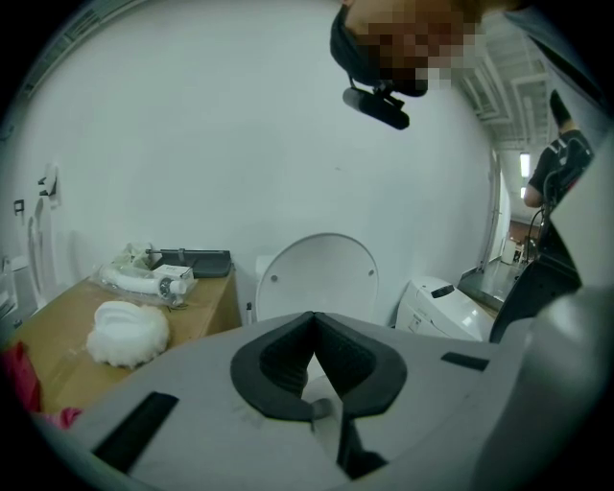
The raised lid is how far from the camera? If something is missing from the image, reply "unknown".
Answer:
14.3 inches
